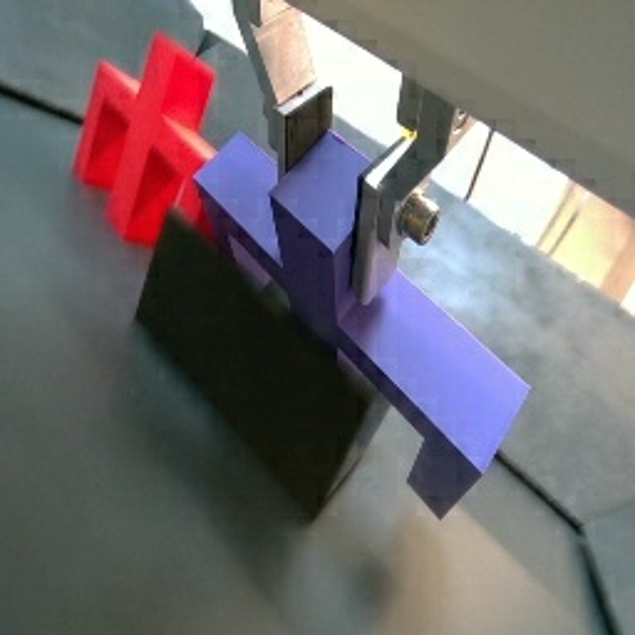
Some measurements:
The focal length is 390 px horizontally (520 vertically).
Q: State how much farther from the camera the spot at (x=231, y=102) is than the spot at (x=199, y=288).
A: about 36 cm
Q: Tell me how far into the scene the spot at (x=135, y=336) sits, measured from the camera.
A: about 19 cm
Q: The spot at (x=222, y=395): more than 30 cm from the lens or not? Yes or no?
A: no
Q: Nearer to camera: the spot at (x=442, y=150), or the spot at (x=291, y=88)?
A: the spot at (x=442, y=150)
Q: How far away does the spot at (x=519, y=596) sit from the point where this was shot?
A: about 20 cm
